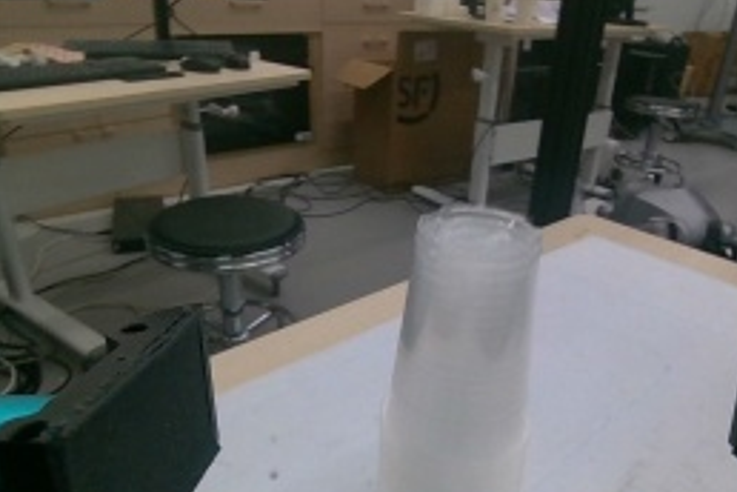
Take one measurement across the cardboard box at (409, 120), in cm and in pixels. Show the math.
True size: about 63.0 cm
Opposite edges: (409, 32), (409, 184)
Size in pixels = 184 - 32 = 152 px
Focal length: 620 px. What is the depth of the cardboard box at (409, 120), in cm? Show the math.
Distance from the camera = focal length * true size / size in pixels = 620 * 63.0 / 152 = 257.0 cm
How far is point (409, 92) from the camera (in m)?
2.614
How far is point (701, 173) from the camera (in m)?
3.351
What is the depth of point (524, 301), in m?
0.243
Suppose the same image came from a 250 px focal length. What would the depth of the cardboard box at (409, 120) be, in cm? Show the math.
Distance from the camera = focal length * true size / size in pixels = 250 * 63.0 / 152 = 103.6 cm
